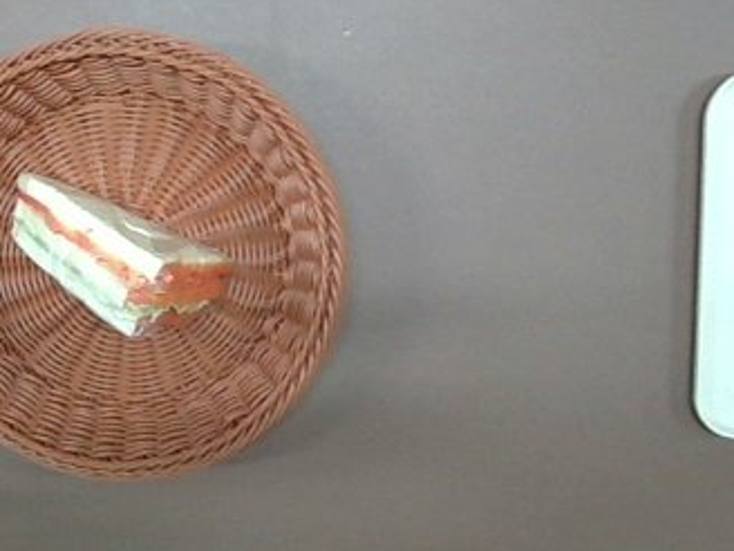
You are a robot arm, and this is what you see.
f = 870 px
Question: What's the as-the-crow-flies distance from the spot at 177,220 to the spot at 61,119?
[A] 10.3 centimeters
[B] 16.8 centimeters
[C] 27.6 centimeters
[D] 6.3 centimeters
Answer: A

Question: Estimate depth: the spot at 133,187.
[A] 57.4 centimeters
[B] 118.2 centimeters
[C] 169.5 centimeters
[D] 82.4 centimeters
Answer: A

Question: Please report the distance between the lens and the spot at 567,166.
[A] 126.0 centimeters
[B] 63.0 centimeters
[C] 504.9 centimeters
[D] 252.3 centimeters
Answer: B

